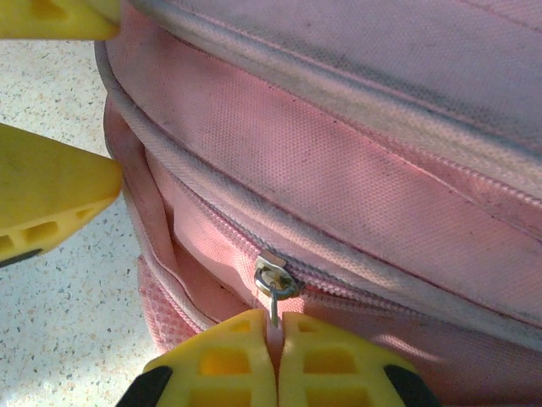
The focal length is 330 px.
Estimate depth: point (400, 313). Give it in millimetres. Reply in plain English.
Looking through the camera, point (400, 313) is about 79 mm away.
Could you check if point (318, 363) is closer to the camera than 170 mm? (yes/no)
Yes.
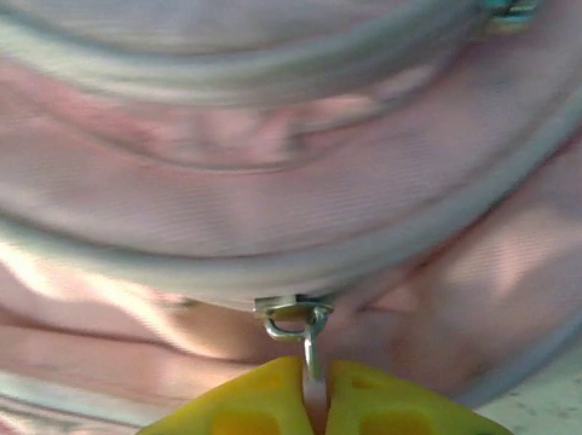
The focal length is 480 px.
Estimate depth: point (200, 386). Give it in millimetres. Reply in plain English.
Looking through the camera, point (200, 386) is about 111 mm away.
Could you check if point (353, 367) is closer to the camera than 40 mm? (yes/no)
No.
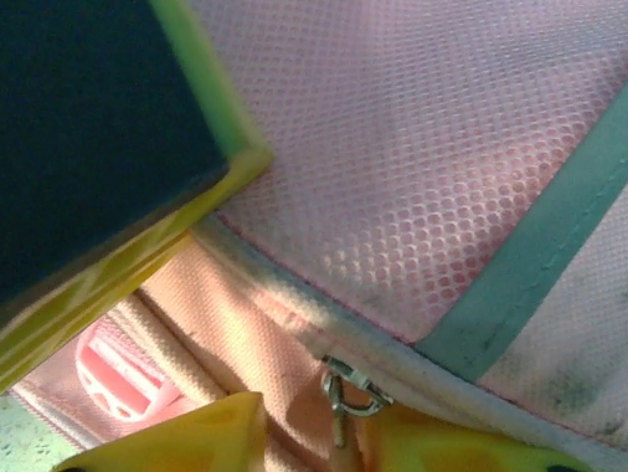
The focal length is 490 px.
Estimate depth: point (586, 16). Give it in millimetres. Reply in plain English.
Looking through the camera, point (586, 16) is about 90 mm away.
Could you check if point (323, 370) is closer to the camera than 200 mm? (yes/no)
Yes.
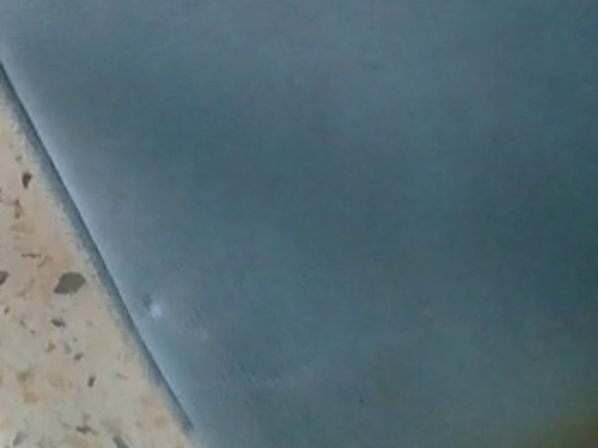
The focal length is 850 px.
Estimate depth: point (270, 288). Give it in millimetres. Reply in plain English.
Looking through the camera, point (270, 288) is about 99 mm away.
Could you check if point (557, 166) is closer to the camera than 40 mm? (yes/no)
No.
